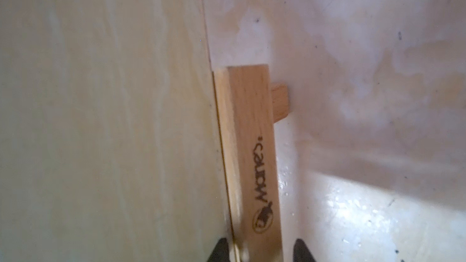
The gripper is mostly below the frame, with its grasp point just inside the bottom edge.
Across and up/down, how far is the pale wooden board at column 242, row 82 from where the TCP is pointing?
left by 0.5 centimetres; up by 6.9 centimetres
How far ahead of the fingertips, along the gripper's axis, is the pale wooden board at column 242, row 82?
1.1 centimetres
